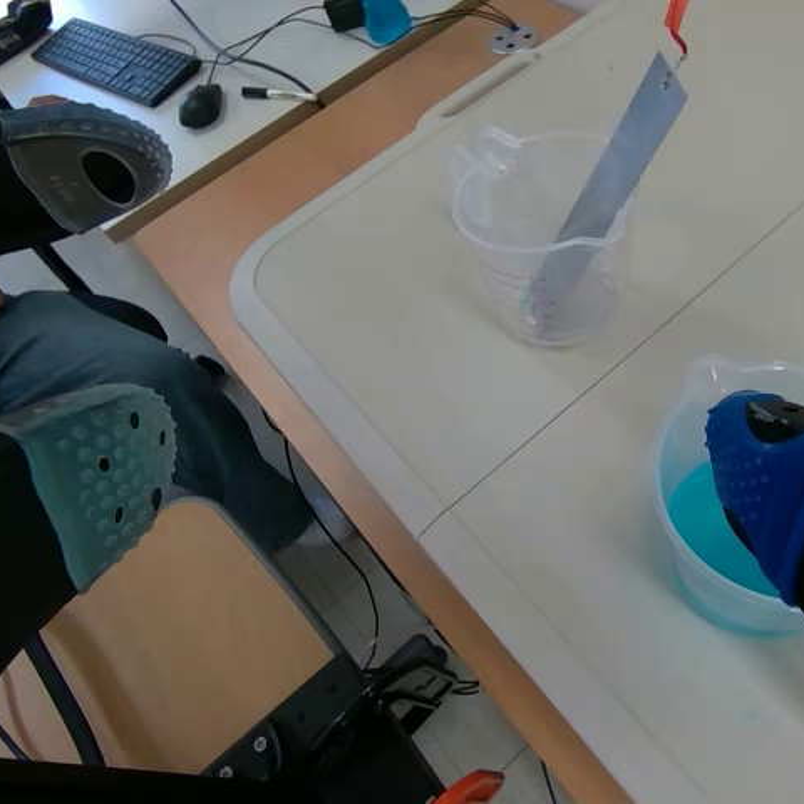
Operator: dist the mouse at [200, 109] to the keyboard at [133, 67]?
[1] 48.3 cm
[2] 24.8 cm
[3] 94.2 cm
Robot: [2] 24.8 cm
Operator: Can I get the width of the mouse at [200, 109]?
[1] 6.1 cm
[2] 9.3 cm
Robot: [1] 6.1 cm
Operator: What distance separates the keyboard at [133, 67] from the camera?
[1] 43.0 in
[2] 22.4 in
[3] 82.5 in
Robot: [1] 43.0 in
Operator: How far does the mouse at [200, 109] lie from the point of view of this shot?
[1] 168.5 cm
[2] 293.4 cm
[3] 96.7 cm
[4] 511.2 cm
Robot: [3] 96.7 cm
